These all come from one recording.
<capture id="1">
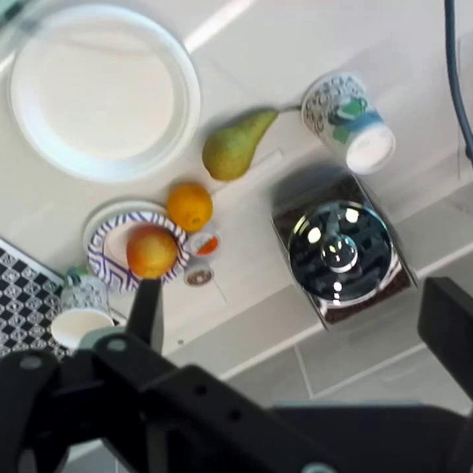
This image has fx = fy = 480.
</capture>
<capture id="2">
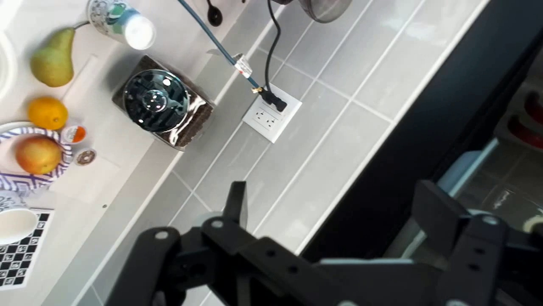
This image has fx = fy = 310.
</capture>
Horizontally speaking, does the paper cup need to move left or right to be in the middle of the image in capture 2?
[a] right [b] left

[a]

